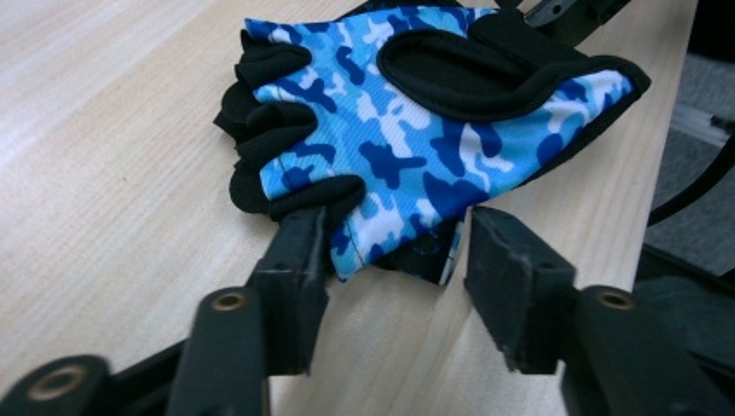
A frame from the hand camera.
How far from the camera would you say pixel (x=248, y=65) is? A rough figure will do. Estimated at 4 inches.
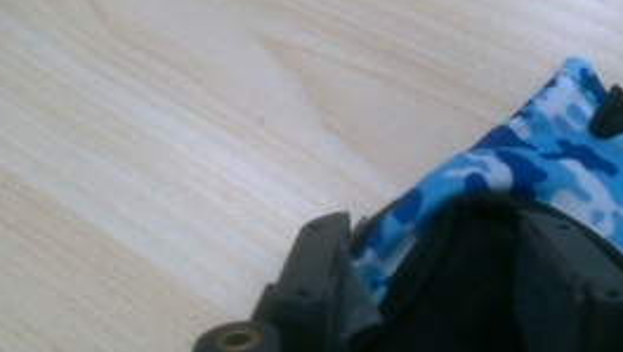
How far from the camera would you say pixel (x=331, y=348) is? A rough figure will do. Estimated at 3 inches.
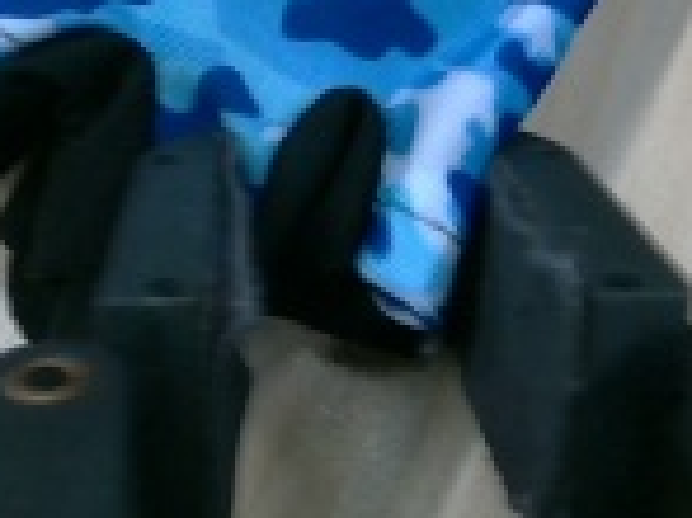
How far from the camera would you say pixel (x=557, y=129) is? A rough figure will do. Estimated at 5 inches.
